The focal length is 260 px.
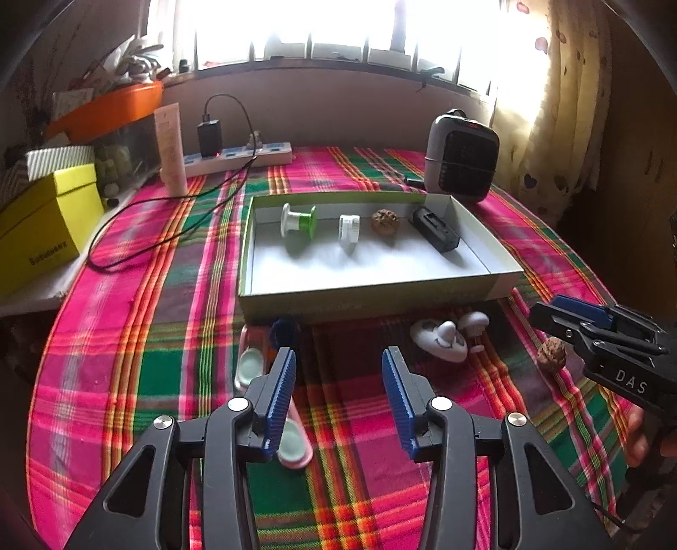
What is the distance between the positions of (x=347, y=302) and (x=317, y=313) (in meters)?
0.021

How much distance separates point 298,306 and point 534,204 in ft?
2.959

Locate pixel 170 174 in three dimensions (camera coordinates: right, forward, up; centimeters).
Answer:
(-24.4, 29.7, 16.5)

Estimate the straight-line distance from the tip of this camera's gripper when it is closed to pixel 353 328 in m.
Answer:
0.059

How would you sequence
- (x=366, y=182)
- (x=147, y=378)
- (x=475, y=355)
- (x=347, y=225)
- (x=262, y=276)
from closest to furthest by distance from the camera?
(x=147, y=378), (x=475, y=355), (x=262, y=276), (x=347, y=225), (x=366, y=182)

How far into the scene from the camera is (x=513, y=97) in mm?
491

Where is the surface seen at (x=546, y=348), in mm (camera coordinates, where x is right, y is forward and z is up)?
(171, 159, -50)

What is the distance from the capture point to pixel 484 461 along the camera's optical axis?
4.63 inches

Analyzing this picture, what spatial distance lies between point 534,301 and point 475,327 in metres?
0.121

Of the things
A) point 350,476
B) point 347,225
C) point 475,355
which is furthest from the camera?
point 347,225

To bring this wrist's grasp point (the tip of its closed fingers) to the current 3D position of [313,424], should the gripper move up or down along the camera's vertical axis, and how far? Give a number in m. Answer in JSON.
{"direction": "down", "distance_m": 0.045}

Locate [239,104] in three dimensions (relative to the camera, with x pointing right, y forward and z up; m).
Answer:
(-0.233, 0.473, 0.432)

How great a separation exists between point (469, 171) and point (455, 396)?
324 millimetres

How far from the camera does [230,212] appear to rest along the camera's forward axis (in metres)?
0.291

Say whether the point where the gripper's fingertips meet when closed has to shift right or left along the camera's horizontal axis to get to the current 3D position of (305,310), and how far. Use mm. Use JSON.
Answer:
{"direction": "left", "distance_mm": 21}

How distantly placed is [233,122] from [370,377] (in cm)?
62.6

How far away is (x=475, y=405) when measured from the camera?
147mm

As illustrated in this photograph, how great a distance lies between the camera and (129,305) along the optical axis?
181 mm

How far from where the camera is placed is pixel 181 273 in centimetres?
21.5

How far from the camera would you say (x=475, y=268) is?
24.9 cm

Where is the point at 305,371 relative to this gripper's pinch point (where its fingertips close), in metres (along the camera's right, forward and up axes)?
(-0.021, 0.031, -0.019)

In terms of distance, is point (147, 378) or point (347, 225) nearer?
point (147, 378)

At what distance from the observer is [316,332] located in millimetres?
183

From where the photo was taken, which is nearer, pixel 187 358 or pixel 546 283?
pixel 187 358

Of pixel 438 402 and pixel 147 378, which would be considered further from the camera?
pixel 147 378

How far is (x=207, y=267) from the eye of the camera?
0.736 ft

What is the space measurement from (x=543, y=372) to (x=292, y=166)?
462 millimetres
